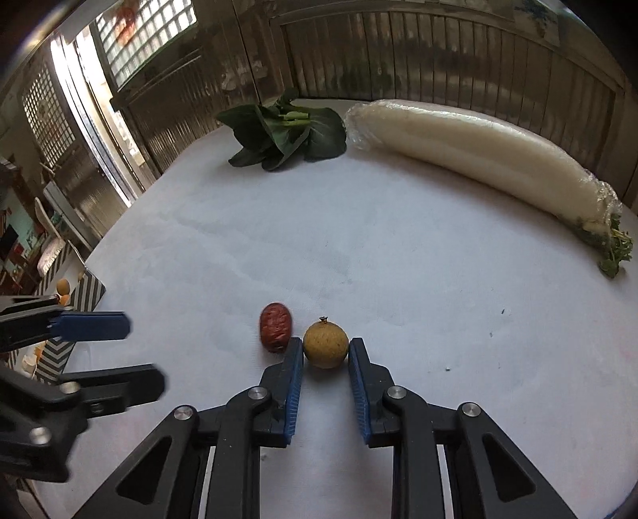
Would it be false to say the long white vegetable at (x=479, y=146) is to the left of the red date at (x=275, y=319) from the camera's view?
Yes
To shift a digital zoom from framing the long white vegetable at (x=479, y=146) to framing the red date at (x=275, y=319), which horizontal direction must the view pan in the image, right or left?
Left
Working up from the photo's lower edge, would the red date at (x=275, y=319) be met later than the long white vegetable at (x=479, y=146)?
No
